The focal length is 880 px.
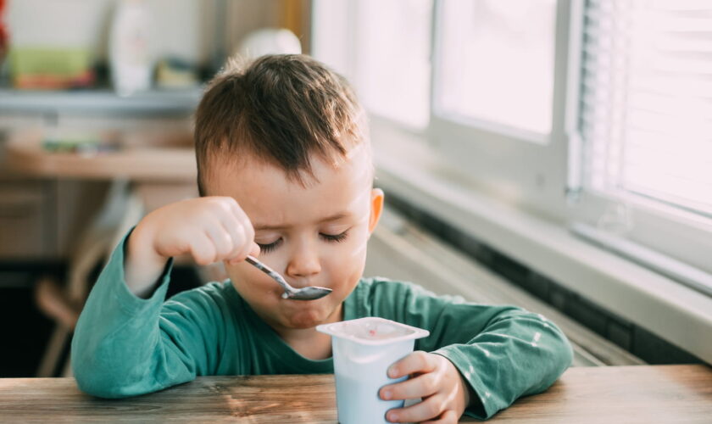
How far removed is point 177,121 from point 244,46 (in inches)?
23.2

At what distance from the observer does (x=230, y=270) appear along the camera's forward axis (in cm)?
101

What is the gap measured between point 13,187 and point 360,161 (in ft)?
10.8

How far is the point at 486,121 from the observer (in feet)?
6.68

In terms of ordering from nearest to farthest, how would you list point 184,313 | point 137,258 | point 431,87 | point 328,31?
point 137,258, point 184,313, point 431,87, point 328,31

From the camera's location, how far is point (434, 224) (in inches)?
80.8

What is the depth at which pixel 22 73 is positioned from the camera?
394 cm

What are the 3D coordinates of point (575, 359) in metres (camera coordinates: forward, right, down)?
(1.17, 0.29, 0.20)

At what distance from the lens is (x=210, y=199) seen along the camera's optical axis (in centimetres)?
76

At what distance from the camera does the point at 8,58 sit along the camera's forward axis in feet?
13.7

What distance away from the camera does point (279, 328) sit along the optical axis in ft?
3.60

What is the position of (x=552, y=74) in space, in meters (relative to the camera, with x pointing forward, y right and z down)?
(1.67, 0.37, -0.26)

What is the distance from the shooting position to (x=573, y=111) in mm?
1570

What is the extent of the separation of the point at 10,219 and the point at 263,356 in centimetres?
318

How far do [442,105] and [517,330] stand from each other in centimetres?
143

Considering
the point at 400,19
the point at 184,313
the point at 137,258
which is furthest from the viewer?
the point at 400,19

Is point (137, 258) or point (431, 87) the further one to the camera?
point (431, 87)

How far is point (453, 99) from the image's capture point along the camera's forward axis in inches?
89.4

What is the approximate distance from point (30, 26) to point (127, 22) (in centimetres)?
59

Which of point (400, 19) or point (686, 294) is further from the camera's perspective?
point (400, 19)

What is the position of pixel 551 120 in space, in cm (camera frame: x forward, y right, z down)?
(165, 37, -17)

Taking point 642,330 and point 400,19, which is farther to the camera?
point 400,19

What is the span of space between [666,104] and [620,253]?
233 millimetres
